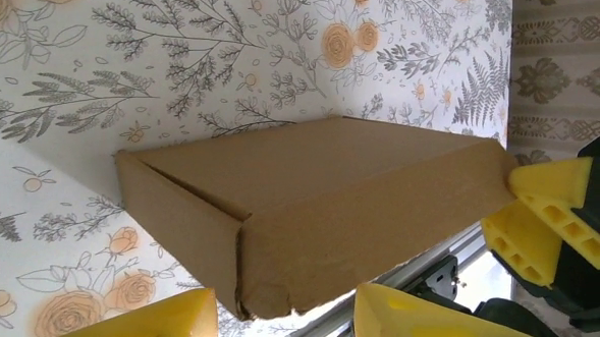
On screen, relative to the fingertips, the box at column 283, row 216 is higher.
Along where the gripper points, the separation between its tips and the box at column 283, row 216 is 6 cm.
